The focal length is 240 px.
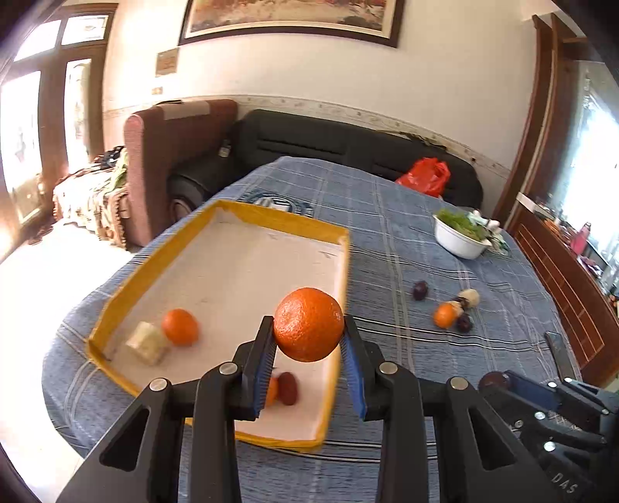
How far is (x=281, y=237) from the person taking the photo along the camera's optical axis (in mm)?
392

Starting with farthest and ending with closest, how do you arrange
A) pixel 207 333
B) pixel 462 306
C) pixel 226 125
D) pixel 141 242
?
pixel 226 125, pixel 141 242, pixel 462 306, pixel 207 333

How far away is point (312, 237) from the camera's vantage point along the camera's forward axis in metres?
0.390

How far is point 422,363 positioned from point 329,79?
1.867 m

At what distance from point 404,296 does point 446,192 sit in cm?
142.7

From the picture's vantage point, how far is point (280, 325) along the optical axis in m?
0.105

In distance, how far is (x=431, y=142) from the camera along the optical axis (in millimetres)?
1463

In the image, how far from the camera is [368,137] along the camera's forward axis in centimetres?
142.8

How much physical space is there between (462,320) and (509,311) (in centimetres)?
17.4

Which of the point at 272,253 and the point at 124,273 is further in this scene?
the point at 272,253

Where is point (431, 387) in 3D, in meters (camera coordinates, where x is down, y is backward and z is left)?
(0.047, -0.069, -0.045)

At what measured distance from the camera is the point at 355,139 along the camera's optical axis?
143.6cm

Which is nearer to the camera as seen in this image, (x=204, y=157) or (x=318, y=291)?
(x=318, y=291)

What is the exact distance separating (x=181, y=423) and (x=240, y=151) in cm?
174.5

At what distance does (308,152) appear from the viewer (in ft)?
4.940

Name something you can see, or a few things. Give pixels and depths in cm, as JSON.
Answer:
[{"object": "dark plum", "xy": [287, 388], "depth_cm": 18.3}, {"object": "yellow-rimmed tray", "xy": [279, 217], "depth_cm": 38.5}, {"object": "pale fruit chunk", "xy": [148, 343], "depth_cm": 17.1}, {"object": "orange tangerine", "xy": [308, 324], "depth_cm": 10.2}]

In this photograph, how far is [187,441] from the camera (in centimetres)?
13.0

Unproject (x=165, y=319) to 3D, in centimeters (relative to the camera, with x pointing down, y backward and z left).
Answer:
(5.7, -19.4, 13.7)
